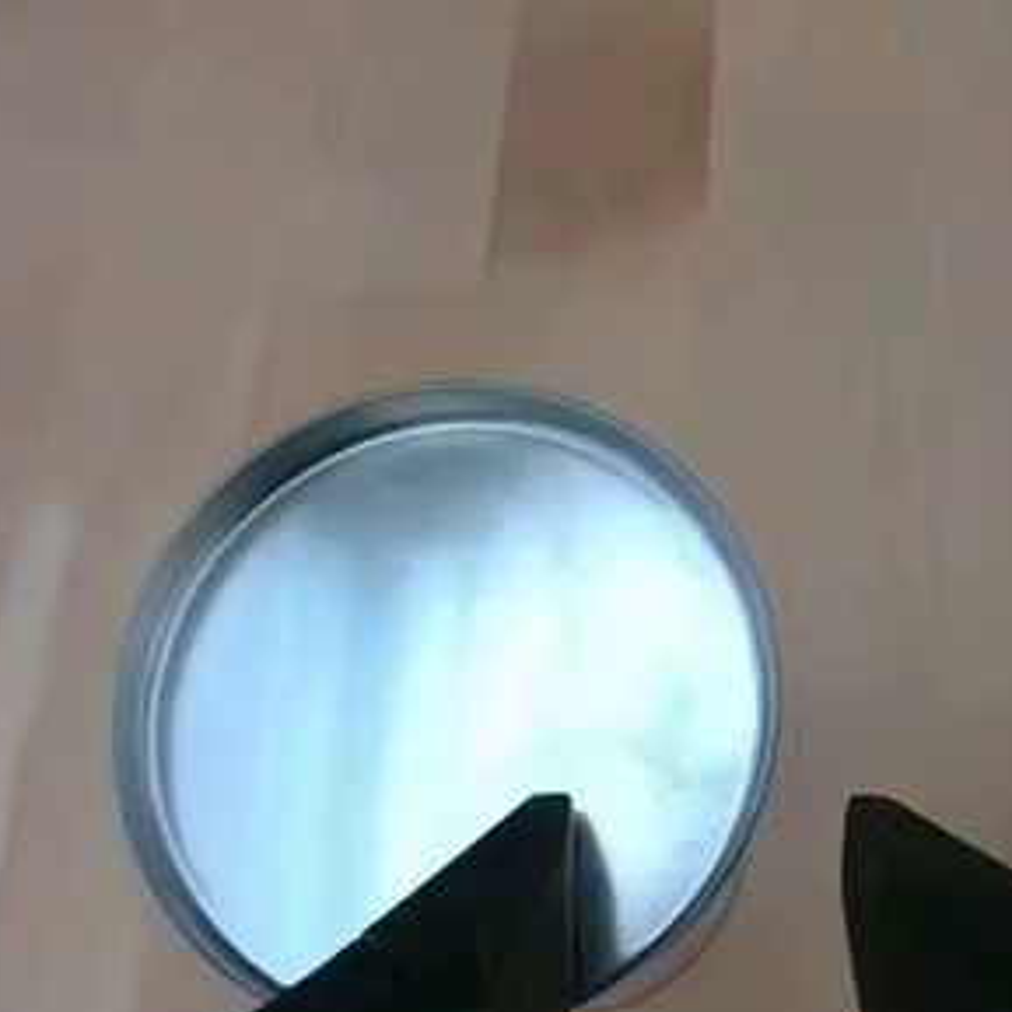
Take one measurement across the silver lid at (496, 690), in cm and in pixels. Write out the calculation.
Real span ~ 6.9 cm
Opposite edges: (120, 686), (775, 694)
Span in the image = sqrt((775 - 120)**2 + (694 - 686)**2) = 655 px
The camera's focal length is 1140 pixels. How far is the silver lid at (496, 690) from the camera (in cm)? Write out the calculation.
Distance = focal length * real span / span in the image = 1140 * 6.9 / 655 = 12.0 cm
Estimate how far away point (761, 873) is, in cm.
19.8
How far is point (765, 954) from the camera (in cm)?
19.3
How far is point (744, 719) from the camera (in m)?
0.113
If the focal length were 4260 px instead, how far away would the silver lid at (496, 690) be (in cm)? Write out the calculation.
Distance = focal length * real span / span in the image = 4260 * 6.9 / 655 = 44.9 cm
